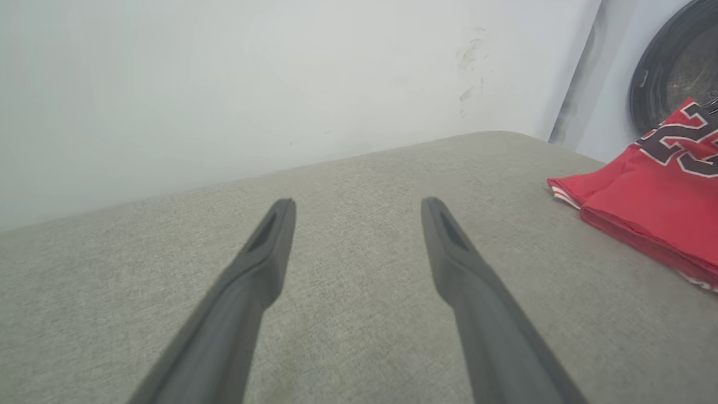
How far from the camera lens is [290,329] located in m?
0.194

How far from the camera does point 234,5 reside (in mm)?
410

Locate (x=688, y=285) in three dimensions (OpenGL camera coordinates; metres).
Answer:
(0.284, -0.073, -0.258)

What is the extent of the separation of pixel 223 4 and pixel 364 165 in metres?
0.279

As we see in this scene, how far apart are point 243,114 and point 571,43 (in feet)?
2.996

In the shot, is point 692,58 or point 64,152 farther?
point 692,58

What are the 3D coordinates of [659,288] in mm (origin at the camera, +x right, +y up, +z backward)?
(249, -72, -251)

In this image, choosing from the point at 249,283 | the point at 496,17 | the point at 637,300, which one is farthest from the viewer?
the point at 496,17

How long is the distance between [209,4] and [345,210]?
0.328 m

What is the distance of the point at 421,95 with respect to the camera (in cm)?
66.1

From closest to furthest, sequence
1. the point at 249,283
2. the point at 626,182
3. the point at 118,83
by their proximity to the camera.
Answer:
1. the point at 249,283
2. the point at 626,182
3. the point at 118,83

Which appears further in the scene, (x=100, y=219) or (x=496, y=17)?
(x=496, y=17)

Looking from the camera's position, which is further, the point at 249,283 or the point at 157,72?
the point at 157,72

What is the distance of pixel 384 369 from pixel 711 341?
0.800 feet

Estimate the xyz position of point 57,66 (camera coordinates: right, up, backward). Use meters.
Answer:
(-0.342, 0.152, -0.348)

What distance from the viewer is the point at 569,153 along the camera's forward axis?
0.506 metres

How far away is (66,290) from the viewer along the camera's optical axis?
210 millimetres

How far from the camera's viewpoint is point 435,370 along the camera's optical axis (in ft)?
0.587

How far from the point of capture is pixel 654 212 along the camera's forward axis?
287 mm

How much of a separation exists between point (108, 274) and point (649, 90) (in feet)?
4.023

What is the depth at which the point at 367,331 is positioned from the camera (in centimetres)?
19.7

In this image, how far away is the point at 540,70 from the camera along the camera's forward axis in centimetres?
82.7

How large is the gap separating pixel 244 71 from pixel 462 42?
454mm
